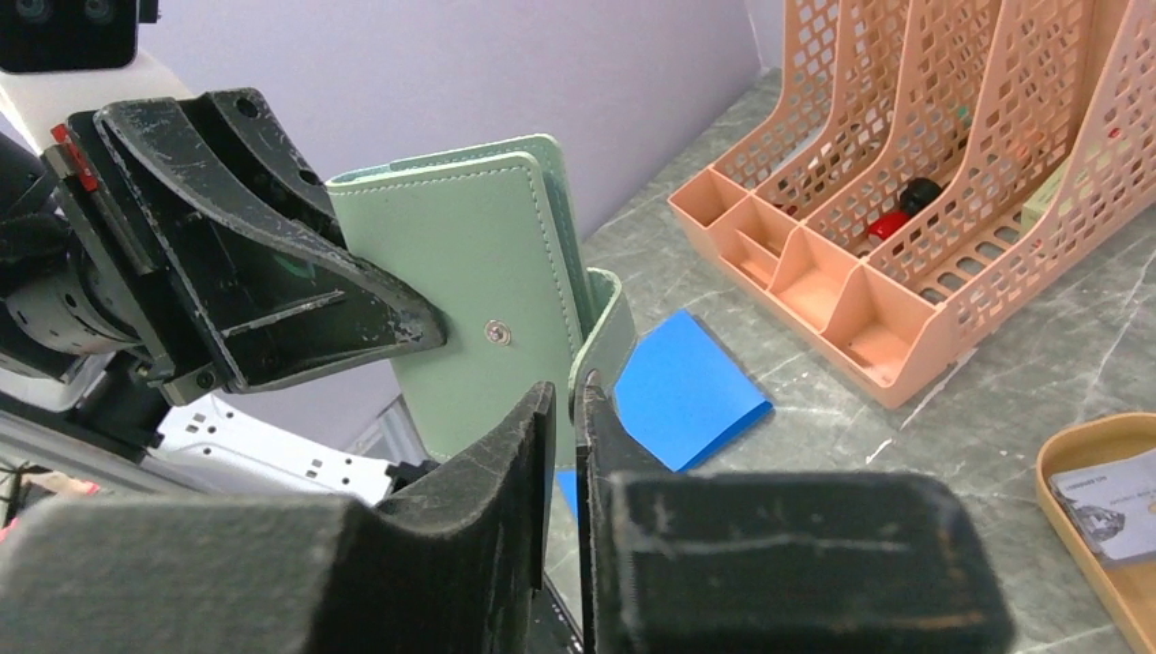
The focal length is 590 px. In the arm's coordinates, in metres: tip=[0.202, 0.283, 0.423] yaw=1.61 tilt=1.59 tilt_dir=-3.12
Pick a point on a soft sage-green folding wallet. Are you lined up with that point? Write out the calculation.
Soft sage-green folding wallet: at (455, 218)
Spot straight below the gripper: below the picture
Offset right in the picture ≈ -0.021 m
Offset up in the picture ≈ 0.050 m
Picture right, in the arm's axes = (cos(yaw), sin(yaw)) = (cos(1.61), sin(1.61)) = (-0.039, 0.999)
Picture up, in the arm's axes = (-sin(yaw), cos(yaw)) = (-0.999, -0.039)
Move = offset right × picture right + offset up × picture up = -0.021 × (-0.039, 0.999) + 0.050 × (-0.999, -0.039) = (-0.049, -0.023) m
New position = tip + move = (0.202, 0.283) + (-0.049, -0.023) = (0.153, 0.260) m
Distance to move = √((-0.049)² + (-0.023)²) = 0.054 m
Lined up (within 0.02 m)? 0.054 ≥ 0.02, so no
